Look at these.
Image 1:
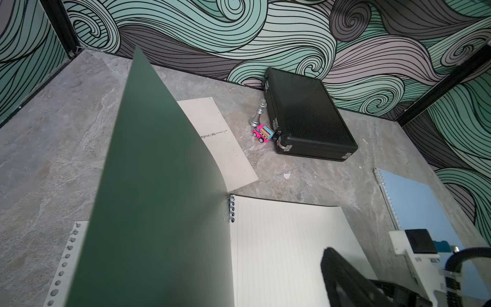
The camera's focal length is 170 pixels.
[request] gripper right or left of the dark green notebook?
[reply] right
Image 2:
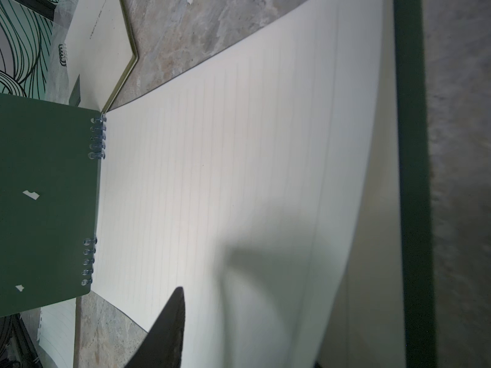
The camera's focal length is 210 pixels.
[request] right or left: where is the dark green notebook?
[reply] left
